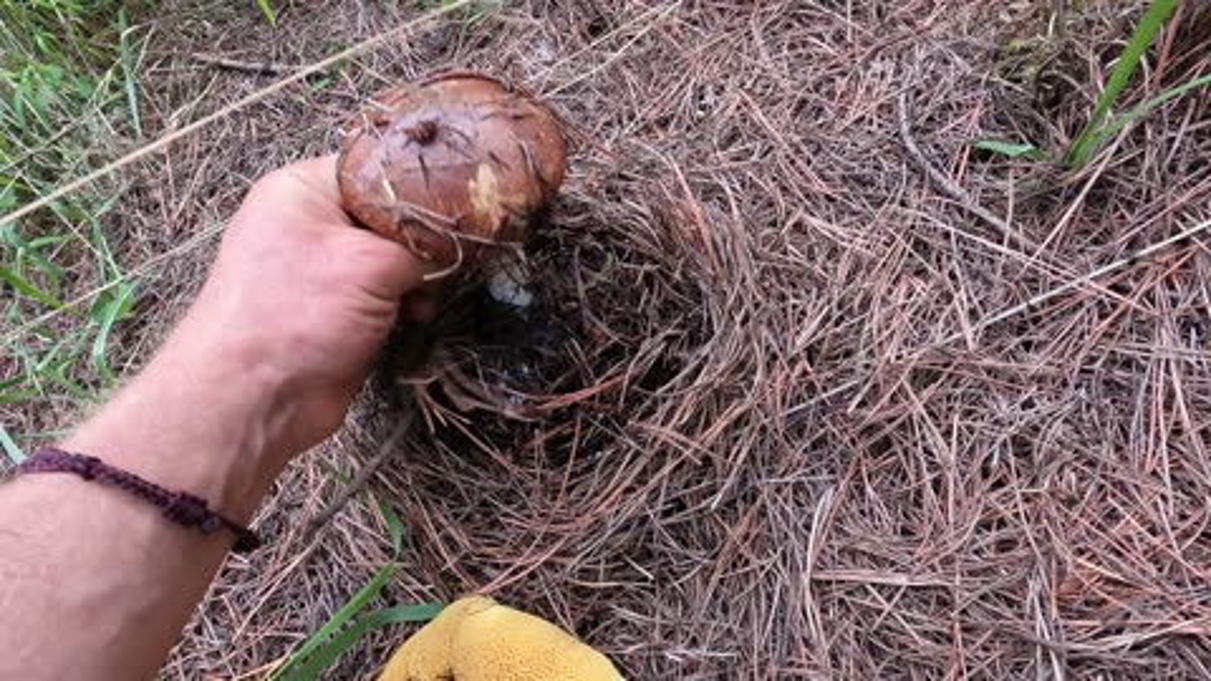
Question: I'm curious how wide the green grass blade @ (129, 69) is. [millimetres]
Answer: 5 mm.

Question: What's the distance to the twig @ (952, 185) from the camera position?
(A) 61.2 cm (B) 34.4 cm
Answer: (A)

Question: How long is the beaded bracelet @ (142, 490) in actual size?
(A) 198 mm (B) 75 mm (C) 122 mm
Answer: (B)

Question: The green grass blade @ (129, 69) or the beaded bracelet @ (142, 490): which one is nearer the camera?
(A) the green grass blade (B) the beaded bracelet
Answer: (B)

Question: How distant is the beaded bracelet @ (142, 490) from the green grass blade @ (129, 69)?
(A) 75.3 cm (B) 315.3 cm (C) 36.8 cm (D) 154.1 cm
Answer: (C)

